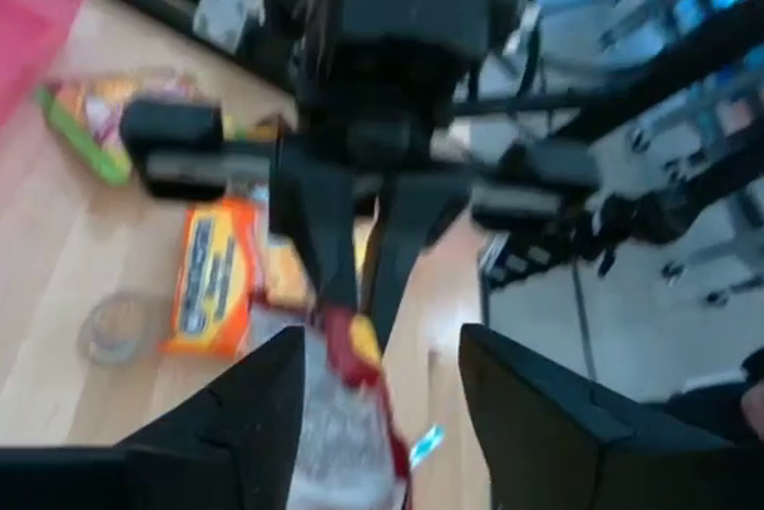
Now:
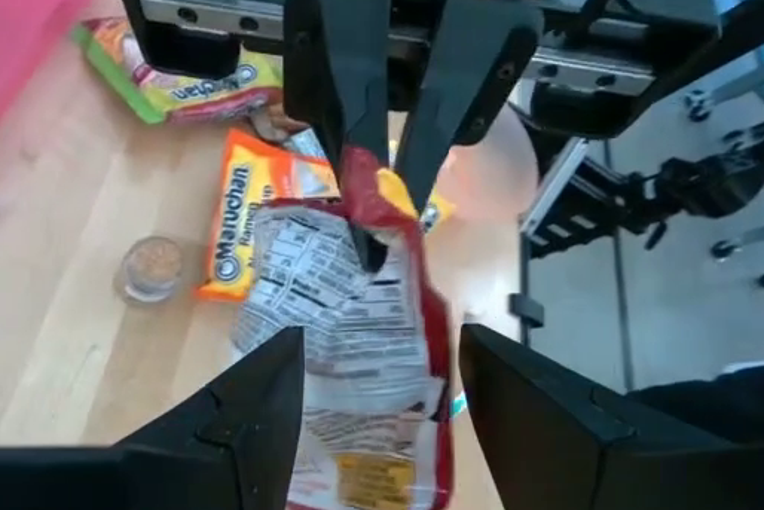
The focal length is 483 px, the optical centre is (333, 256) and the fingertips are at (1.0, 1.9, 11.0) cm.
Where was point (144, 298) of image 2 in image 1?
[109, 357]
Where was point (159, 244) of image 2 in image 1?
[124, 303]
